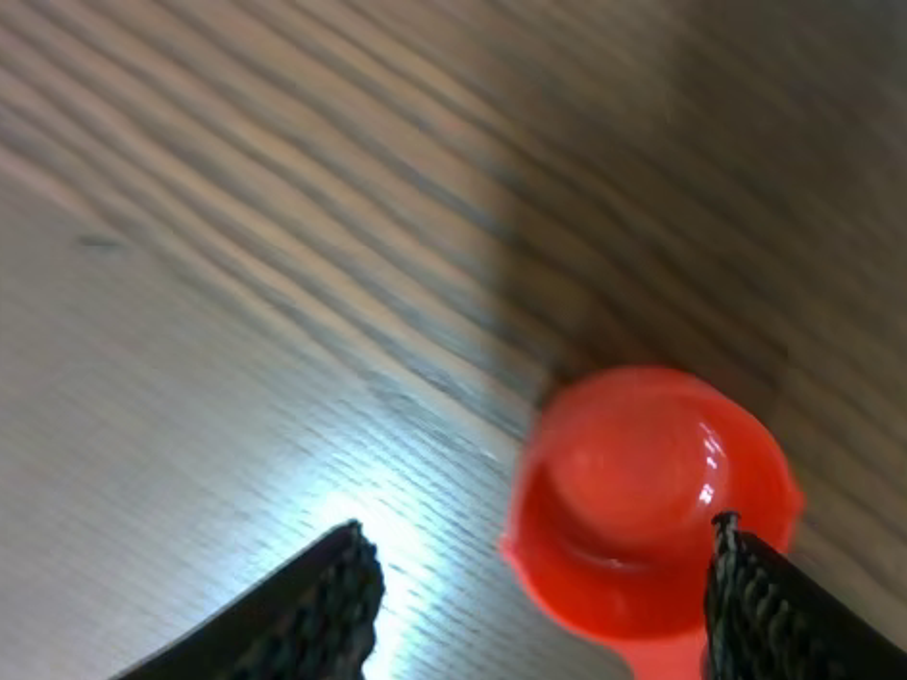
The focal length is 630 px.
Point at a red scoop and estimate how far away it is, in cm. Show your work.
Location: (650, 458)
Edges: (573, 630), (718, 392)
Apparent size = √((718 - 573)² + (630 - 392)²) = 279 px
True size ≈ 6.5 cm
Depth = focal length × true size / apparent size = 630 × 6.5 / 279 = 14.7 cm
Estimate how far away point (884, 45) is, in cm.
15.8
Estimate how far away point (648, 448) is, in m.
0.158
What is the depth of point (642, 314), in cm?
16.4
